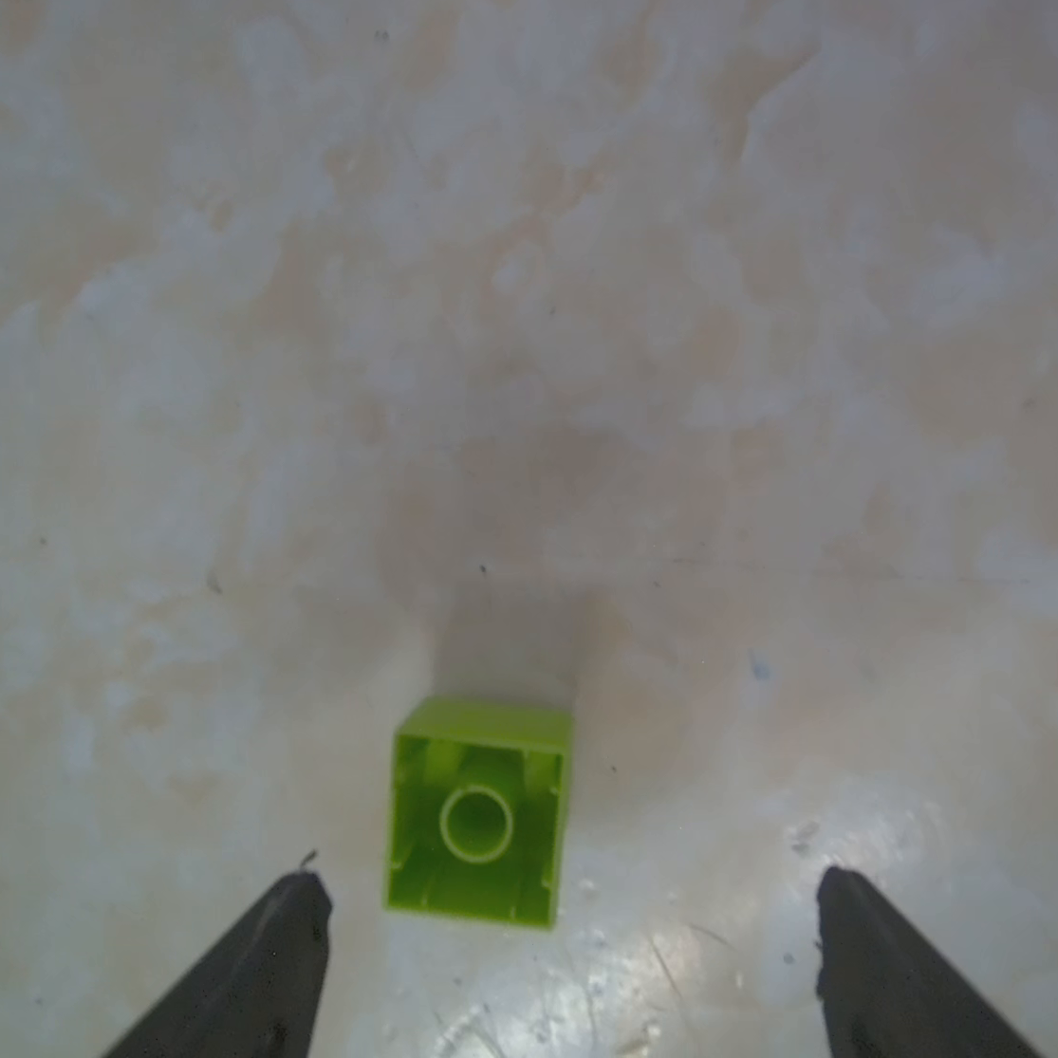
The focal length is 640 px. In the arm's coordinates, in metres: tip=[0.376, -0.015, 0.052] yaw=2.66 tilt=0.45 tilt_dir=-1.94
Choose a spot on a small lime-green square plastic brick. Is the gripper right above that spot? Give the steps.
Small lime-green square plastic brick: pixel (476, 815)
Spot straight below the gripper: (587, 773)
Error right in the picture ≈ -0.020 m
Error up in the picture ≈ -0.001 m
Picture right, in the arm's axes = (cos(yaw), sin(yaw)) = (cos(2.66), sin(2.66)) = (-0.886, 0.463)
Picture up, in the arm's axes = (-sin(yaw), cos(yaw)) = (-0.463, -0.886)
Move = error right × picture right + error up × picture up = -0.020 × (-0.886, 0.463) + (-0.001) × (-0.463, -0.886) = (0.018, -0.008) m
New position = tip + move = (0.376, -0.015) + (0.018, -0.008) = (0.394, -0.023) m
Length of the move = √(0.018² + (-0.008)²) = 0.01970 m
Lined up (within 0.02 m)? 0.01970 < 0.02, so yes
